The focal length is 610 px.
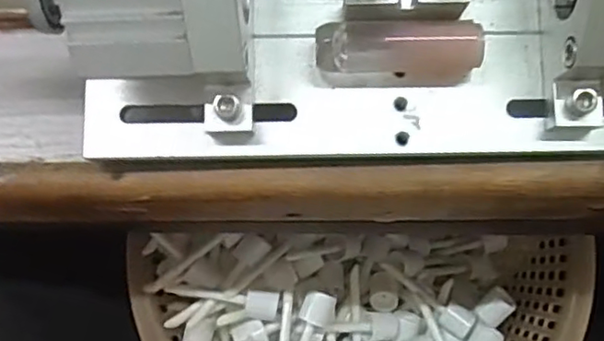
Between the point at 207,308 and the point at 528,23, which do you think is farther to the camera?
the point at 207,308

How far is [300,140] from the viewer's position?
266 millimetres

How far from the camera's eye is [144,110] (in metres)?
0.27

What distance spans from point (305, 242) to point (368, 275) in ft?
0.20

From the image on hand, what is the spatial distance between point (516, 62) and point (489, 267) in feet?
0.95

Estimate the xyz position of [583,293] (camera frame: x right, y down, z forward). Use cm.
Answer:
(18.9, 8.2, 40.8)

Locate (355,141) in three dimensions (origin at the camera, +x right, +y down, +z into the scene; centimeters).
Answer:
(2.4, -1.3, 26.5)

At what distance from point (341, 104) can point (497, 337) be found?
0.807ft

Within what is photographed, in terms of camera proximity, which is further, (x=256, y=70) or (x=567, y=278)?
(x=567, y=278)

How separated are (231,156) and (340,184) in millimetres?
50

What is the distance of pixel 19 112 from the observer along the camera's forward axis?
0.983 feet

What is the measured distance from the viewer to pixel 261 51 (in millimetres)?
270

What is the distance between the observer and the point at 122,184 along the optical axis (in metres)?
0.28

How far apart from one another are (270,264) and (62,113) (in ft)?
0.61

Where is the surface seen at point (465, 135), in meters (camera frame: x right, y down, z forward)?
(0.072, -0.015, 0.263)

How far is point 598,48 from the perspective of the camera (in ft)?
0.73

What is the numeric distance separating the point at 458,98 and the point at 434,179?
0.04m

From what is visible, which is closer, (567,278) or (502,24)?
(502,24)

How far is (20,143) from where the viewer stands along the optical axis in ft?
0.97

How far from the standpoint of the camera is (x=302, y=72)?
268mm

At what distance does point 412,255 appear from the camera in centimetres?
47.1
